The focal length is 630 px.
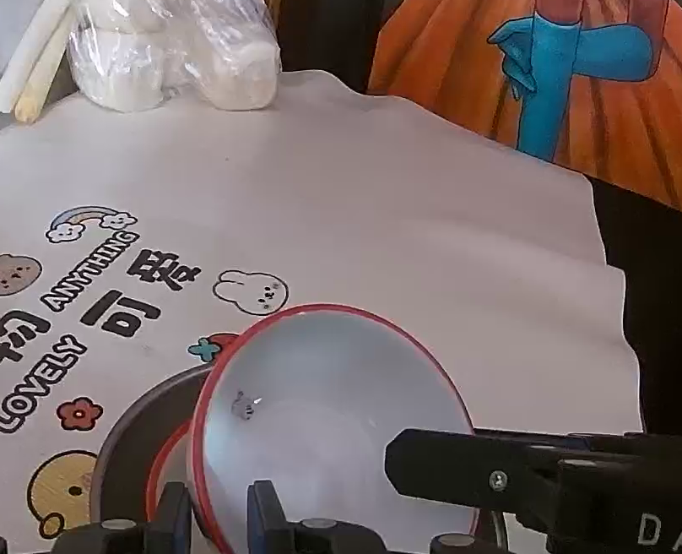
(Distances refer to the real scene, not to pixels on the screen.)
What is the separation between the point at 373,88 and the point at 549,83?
27.4cm

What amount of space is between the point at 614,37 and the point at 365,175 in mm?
587

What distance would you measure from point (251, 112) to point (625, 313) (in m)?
0.37

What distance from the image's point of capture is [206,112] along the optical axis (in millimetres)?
562

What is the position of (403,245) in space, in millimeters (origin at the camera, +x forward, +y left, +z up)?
(429, -43, 22)

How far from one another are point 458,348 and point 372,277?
0.237ft

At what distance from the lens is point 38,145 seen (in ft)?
1.44

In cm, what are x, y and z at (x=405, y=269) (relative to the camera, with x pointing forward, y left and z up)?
(40.1, -4.1, 0.5)

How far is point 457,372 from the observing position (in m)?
0.33

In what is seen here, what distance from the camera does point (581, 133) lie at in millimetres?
926

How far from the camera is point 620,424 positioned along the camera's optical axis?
32.4 centimetres

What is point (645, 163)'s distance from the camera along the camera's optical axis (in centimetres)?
93.0

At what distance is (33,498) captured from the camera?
0.657ft

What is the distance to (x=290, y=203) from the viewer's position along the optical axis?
444mm

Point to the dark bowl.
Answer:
(145,432)

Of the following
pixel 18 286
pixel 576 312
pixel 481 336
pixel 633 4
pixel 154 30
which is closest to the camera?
pixel 18 286

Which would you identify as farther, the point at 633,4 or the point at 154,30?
the point at 633,4

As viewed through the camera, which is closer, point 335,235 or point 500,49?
point 335,235
